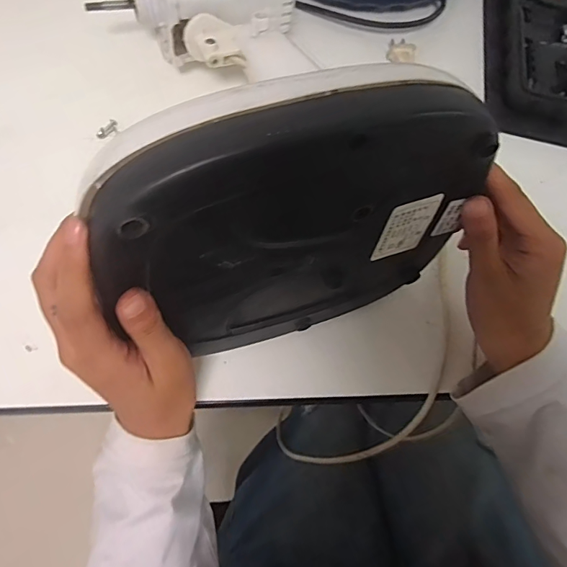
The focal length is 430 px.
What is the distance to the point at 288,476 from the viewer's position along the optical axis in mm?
495

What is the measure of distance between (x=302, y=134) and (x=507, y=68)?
360mm

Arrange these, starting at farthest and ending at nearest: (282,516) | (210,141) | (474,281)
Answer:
(282,516) > (474,281) > (210,141)

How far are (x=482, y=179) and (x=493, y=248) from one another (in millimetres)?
45

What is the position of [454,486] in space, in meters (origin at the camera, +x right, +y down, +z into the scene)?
(0.151, 0.176, 0.444)

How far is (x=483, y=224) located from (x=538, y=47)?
12.75 inches

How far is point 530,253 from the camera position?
0.267 meters

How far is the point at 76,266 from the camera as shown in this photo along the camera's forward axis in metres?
0.177

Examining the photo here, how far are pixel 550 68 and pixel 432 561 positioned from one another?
47.3 cm

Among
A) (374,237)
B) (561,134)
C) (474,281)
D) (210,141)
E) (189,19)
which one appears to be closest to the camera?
(210,141)

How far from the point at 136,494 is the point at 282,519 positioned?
0.818ft

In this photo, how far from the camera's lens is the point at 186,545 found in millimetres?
290

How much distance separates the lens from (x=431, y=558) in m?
0.431

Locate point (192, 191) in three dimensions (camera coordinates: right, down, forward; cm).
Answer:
(-4.2, -4.4, 18.9)

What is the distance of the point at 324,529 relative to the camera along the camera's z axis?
0.469m

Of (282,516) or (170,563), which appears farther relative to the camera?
(282,516)

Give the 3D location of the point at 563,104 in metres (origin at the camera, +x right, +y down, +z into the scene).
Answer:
(0.258, -0.171, 0.403)

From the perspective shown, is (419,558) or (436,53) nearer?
(419,558)

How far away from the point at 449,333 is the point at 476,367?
1.27 inches

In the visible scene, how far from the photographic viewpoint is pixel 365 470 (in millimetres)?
492

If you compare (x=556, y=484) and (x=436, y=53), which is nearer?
(x=556, y=484)

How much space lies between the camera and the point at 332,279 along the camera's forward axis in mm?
282

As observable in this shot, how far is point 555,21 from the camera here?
1.515 feet
